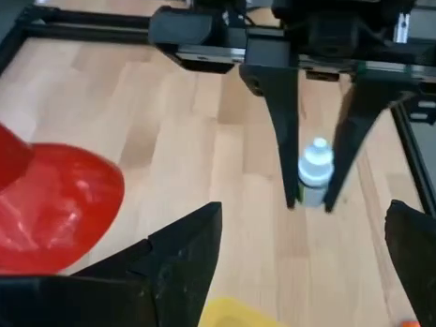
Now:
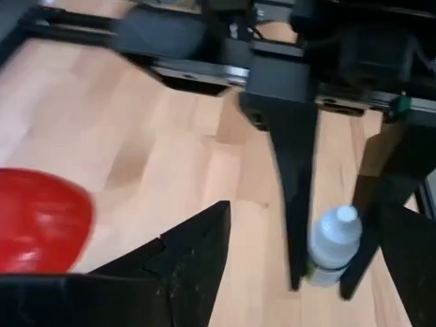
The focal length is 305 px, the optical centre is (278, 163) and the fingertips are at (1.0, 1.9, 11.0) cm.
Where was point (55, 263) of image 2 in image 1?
[95, 225]
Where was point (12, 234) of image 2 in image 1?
[57, 200]
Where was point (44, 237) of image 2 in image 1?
[84, 202]
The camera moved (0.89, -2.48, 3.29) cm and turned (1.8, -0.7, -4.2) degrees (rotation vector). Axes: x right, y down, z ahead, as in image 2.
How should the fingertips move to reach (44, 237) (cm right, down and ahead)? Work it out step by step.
In image 1: (84, 202)
Lens distortion: small
Corrected for the turn = (84, 202) rotated by (-1.8, 0.7, 4.2) degrees = (86, 197)
Parallax in x = 86 - 44 = 42 px
Pixels from centre = 86 - 278 = -192 px
Depth = (focal length × move right - pixels from centre × move ahead) / parallax = (305 × 0.89 - (-192) × 3.29) / 42 = (271.45 - (-631.68)) / 42 = 903.13 / 42 = 21.5 cm
Right of the camera ≈ -16.8 cm
Down from the camera ≈ 5.3 cm
Offset = (right, down, depth) - fingertips = (-16.8, 5.3, 21.5) - (1.0, 1.9, 11.0) = (-17.8, 3.4, 10.5) cm
Between the fingers? no
